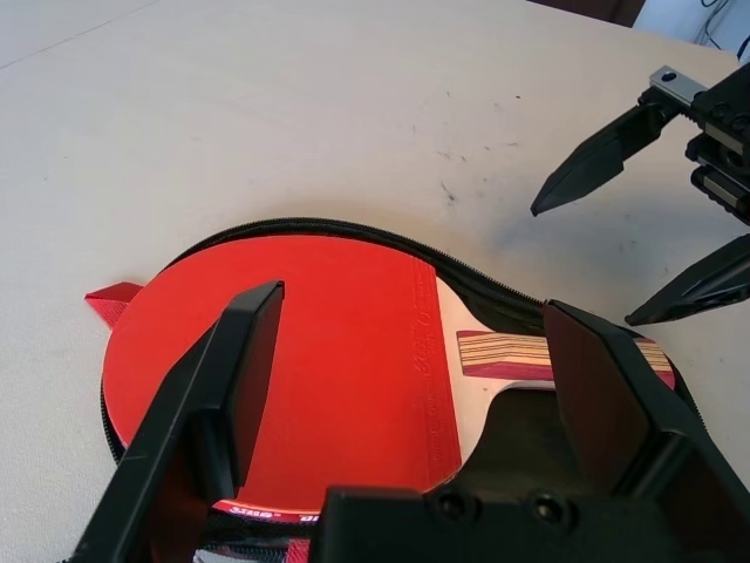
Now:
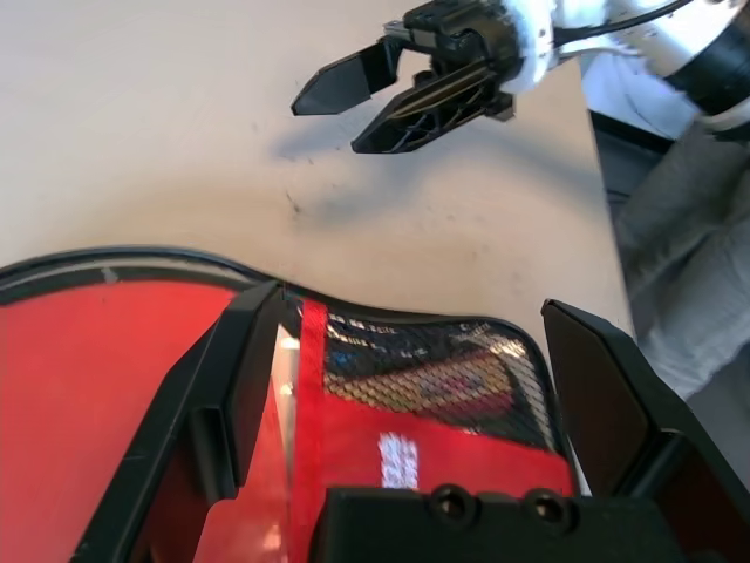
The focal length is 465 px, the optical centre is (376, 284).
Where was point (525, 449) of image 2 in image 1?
hidden
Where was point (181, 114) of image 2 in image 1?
[354, 114]
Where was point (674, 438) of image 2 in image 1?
on the gripper
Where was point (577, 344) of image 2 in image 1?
on the gripper
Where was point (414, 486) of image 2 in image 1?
hidden
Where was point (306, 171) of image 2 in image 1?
[460, 166]
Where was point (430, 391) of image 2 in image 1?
hidden
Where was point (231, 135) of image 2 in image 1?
[395, 132]
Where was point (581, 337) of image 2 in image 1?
on the gripper
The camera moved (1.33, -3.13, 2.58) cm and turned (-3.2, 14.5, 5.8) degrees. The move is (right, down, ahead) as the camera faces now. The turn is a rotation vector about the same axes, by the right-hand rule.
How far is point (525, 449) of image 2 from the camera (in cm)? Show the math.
Match in image 1: hidden, so can't triangulate
Depth ≈ 20.9 cm
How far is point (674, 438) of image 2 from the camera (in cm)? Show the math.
Match in image 1: it moves with the camera, so can't triangulate
Depth ≈ 7.7 cm
